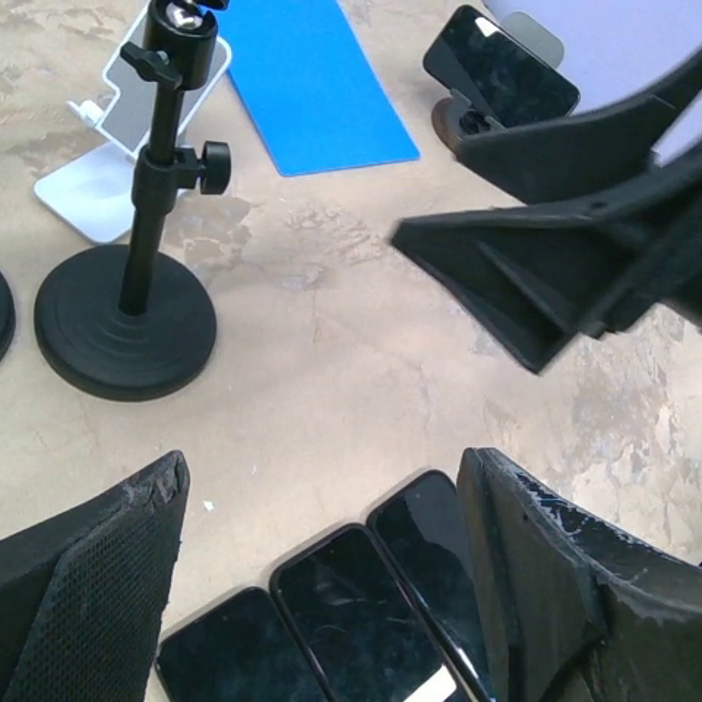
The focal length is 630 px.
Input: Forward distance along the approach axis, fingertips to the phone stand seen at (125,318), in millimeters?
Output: 202 mm.
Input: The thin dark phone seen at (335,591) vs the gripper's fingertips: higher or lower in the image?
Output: In the image, the thin dark phone seen at (335,591) appears lower than the gripper's fingertips.
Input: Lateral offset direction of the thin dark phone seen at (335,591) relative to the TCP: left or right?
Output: Left, no doubt.
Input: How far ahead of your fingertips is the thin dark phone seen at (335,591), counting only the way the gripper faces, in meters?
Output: Around 0.07 m to go.
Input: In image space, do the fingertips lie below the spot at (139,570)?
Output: No.
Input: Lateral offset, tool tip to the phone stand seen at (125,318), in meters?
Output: Looks like 0.15 m to the left.
